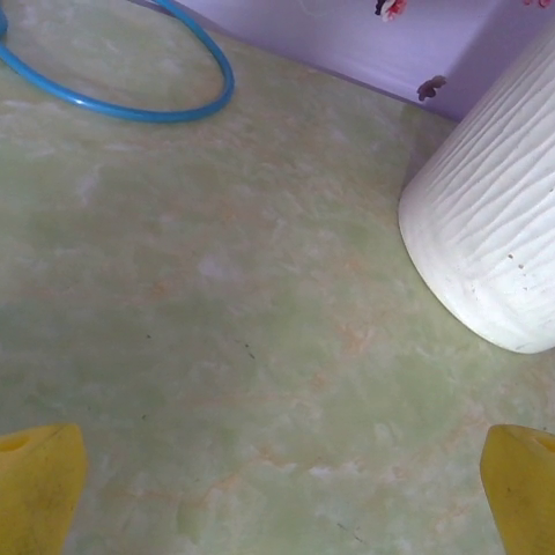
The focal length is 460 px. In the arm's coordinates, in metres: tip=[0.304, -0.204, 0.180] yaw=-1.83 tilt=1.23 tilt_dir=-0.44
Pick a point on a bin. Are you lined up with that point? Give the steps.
Bin: pixel (542, 207)
Spot straight below the gripper: (121, 532)
Error right in the image: about 0.210 m
Error up in the image: about 0.196 m
Image right, in the arm's axes = (cos(yaw), sin(yaw)) = (cos(-1.83), sin(-1.83)) = (-0.256, -0.967)
Image up, in the arm's axes = (-sin(yaw), cos(yaw)) = (0.967, -0.256)
Move = error right * image right + error up * image up = 0.210 * (-0.256, -0.967) + 0.196 * (0.967, -0.256) = (0.136, -0.253) m
Goal = tip + move = (0.304, -0.204) + (0.136, -0.253) = (0.440, -0.457) m
Length of the move = sqrt(0.136^2 + (-0.253)^2) = 0.287 m
Lined up (within 0.02 m)? 0.287 >= 0.02, so no
